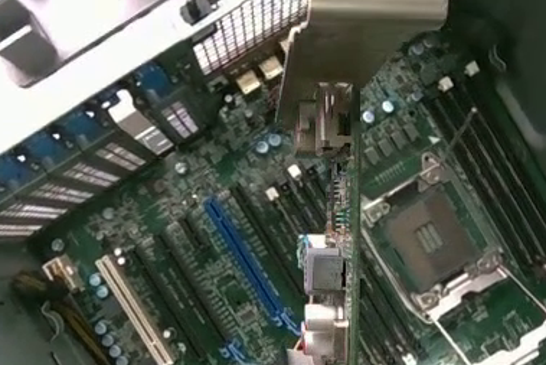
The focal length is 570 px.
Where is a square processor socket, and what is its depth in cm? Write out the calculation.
Pixel: (425, 231)
Edge pixels: (408, 204), (448, 277)
Apparent size = √((448 - 408)² + (277 - 204)²) = 83 px
Physical size ≈ 5.8 cm
Depth = focal length × physical size / apparent size = 570 × 5.8 / 83 = 39.8 cm
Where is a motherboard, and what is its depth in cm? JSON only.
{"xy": [483, 322], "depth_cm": 39.6}
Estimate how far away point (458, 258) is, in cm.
39.2
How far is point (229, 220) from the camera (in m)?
0.39
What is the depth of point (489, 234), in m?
0.39
